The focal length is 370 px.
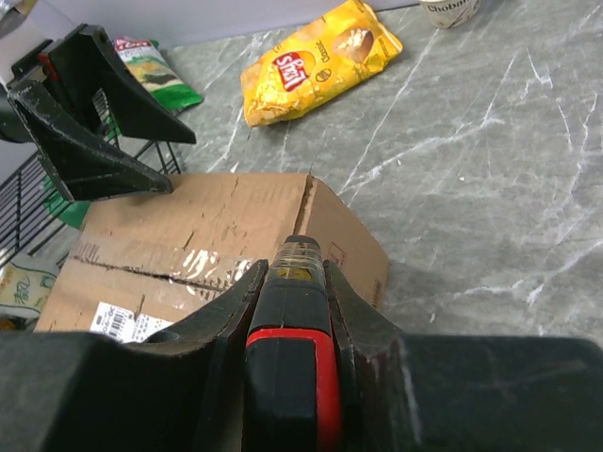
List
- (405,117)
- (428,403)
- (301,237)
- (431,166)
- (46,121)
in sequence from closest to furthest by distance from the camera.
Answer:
1. (428,403)
2. (301,237)
3. (46,121)
4. (431,166)
5. (405,117)

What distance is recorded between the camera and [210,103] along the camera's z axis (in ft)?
2.221

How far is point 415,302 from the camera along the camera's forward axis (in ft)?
1.236

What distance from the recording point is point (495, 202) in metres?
0.377

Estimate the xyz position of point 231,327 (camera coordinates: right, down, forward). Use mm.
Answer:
(-18, 23, 84)

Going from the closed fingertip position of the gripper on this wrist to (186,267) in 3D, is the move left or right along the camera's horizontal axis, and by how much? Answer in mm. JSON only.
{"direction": "left", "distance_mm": 85}

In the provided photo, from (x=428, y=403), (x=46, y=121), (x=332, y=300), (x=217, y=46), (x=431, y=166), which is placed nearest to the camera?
(x=428, y=403)

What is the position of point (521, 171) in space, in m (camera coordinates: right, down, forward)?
(0.218, -0.054, 0.376)

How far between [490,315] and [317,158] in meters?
0.289

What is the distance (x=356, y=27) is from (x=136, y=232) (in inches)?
16.47

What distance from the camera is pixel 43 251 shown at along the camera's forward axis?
748 millimetres

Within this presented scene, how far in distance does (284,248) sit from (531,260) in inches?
11.33

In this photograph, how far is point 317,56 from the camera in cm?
54.8

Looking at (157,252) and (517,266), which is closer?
(157,252)

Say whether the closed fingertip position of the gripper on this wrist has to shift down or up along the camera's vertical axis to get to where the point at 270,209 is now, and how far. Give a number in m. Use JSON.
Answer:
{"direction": "up", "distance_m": 0.029}

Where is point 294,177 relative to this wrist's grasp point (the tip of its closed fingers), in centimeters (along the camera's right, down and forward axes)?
(-0.4, -5.1, 11.0)

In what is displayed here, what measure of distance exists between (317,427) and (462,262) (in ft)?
1.118

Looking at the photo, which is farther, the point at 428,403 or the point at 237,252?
the point at 237,252

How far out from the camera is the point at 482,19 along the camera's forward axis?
468mm

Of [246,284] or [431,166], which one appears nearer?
[246,284]

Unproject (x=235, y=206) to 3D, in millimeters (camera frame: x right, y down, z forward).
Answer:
(-54, -13, 275)

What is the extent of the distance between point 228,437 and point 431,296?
0.326 m

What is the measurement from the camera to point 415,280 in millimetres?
385

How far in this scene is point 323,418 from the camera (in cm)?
6.7

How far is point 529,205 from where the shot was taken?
1.183 feet

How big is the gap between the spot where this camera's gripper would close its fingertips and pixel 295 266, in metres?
0.027

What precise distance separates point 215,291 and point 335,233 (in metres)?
0.095
